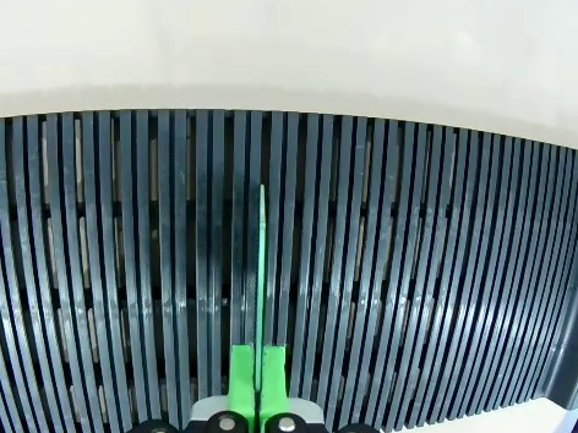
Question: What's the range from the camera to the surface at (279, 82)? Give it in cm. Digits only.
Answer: 20.4

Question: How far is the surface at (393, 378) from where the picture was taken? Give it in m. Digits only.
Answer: 0.234

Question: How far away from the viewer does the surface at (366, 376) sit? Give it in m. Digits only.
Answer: 0.226

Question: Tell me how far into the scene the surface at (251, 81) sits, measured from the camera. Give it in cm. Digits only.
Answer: 20.1

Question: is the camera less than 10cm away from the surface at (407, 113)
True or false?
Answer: False

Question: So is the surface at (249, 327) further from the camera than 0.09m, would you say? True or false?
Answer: True

